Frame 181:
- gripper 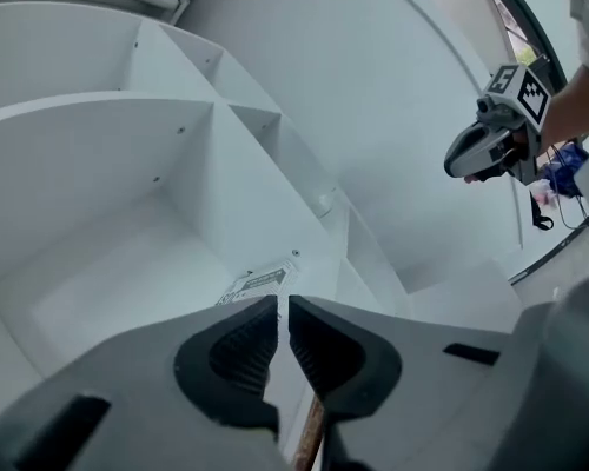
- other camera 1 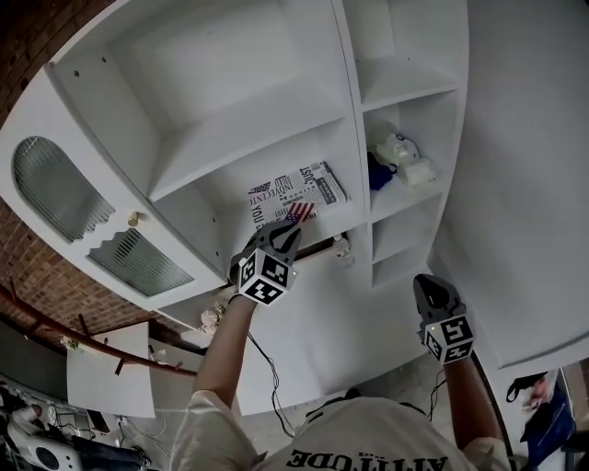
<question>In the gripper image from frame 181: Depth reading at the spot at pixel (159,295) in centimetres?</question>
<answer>25.2</answer>
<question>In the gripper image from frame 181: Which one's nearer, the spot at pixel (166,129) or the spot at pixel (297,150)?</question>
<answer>spot at pixel (166,129)</answer>
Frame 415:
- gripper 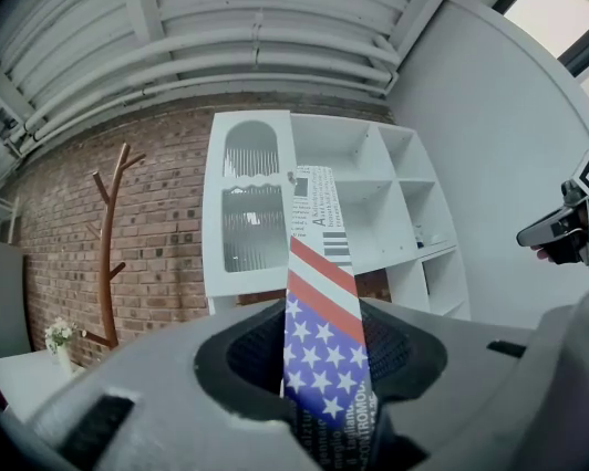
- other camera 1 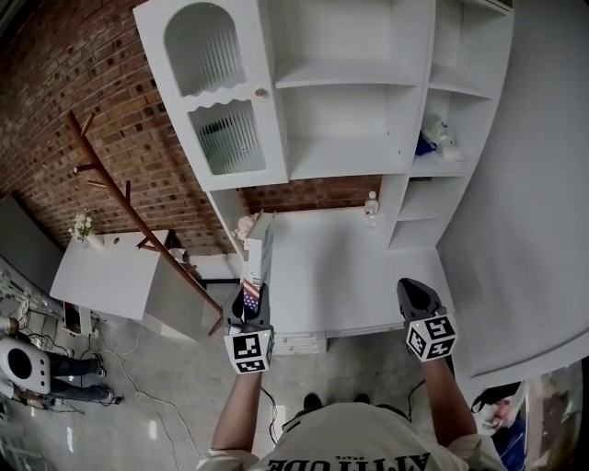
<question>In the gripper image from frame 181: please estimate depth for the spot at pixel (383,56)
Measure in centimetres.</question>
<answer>48.5</answer>
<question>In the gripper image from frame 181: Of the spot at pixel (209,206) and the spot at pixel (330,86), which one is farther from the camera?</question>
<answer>spot at pixel (330,86)</answer>
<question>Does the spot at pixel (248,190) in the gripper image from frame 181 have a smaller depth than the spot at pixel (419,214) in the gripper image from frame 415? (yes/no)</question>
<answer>Yes</answer>
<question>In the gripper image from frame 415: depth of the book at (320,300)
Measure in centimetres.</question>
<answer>9.2</answer>
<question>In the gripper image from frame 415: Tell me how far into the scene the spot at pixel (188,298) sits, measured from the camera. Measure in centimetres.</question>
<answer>69.5</answer>
